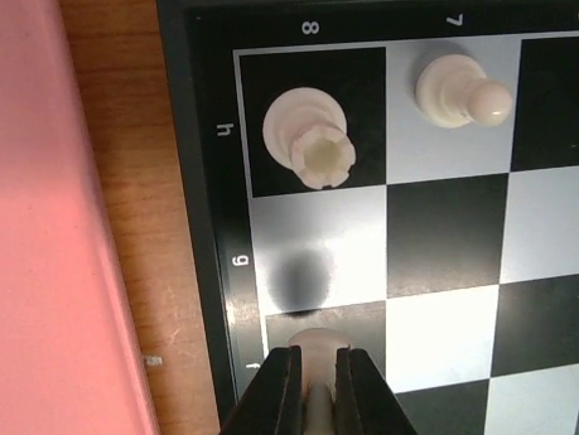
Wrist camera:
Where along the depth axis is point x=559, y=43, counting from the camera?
10.8 cm
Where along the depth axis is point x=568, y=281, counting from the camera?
13.3 cm
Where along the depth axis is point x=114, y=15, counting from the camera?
11.1 cm
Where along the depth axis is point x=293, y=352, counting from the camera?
8.8 cm
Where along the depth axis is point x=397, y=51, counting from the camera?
10.5 cm
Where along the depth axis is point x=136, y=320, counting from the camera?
14.2 cm
